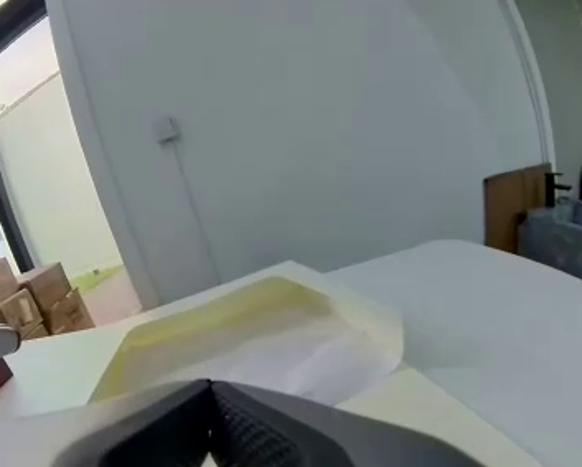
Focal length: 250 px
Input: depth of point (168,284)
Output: About 96.8 centimeters.
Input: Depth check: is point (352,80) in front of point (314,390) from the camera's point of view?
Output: No.
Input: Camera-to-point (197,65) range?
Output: About 83.0 centimeters.
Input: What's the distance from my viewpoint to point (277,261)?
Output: About 103.8 centimeters.
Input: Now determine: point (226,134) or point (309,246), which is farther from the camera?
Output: Point (309,246).
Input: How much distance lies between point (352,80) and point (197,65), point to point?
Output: About 59.9 centimeters.
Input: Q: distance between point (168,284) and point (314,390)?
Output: About 94.0 centimeters.
